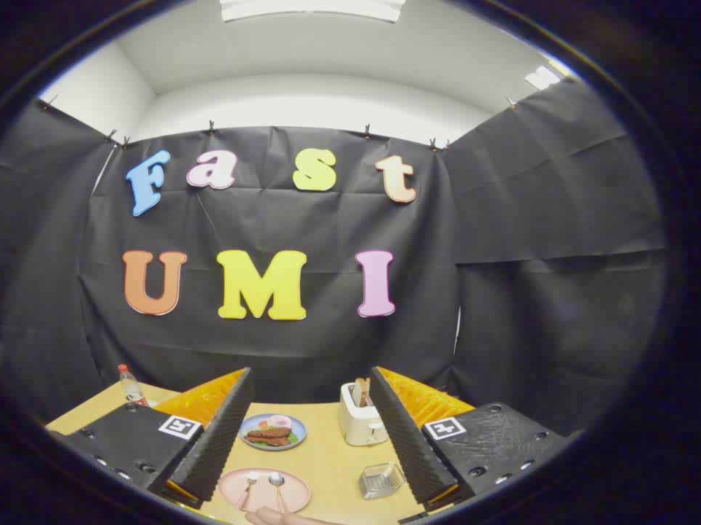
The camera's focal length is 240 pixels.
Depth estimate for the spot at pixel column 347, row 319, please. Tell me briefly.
I'd estimate 89.0 centimetres.
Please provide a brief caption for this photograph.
Gripper facing a table beneath colorful letters
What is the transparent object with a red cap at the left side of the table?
A plastic bottle
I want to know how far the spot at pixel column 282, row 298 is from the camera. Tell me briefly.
It's roughly 83.0 centimetres from the lens.
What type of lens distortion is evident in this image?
Wide-angle fisheye distortion
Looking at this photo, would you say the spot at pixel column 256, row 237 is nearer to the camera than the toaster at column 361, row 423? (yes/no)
No.
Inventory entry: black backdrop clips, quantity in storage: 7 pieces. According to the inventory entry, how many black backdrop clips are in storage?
The inventory entry lists 7 pieces in storage.
